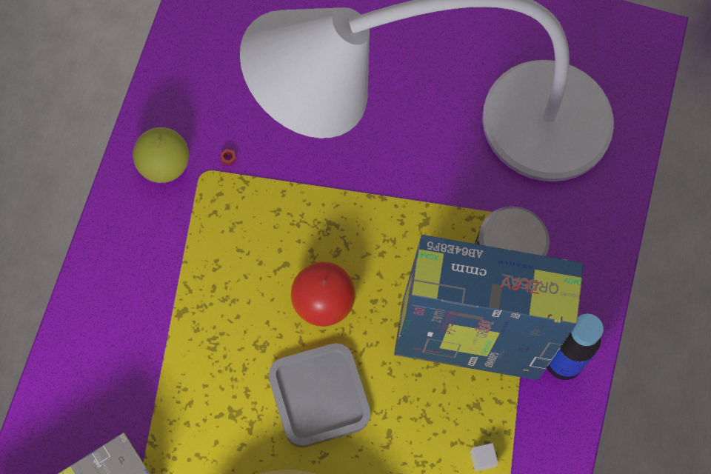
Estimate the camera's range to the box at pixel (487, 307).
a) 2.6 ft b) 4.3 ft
b)
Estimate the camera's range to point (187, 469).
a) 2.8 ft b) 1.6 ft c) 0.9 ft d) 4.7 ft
d)
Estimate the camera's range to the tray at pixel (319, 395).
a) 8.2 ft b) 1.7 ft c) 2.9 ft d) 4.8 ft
d)
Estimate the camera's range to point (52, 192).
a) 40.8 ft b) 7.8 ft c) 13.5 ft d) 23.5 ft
b)
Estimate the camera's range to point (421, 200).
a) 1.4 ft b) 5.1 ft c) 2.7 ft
b)
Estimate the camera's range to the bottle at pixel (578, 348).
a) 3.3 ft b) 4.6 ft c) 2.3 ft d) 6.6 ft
b)
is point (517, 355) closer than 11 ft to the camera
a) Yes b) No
a)
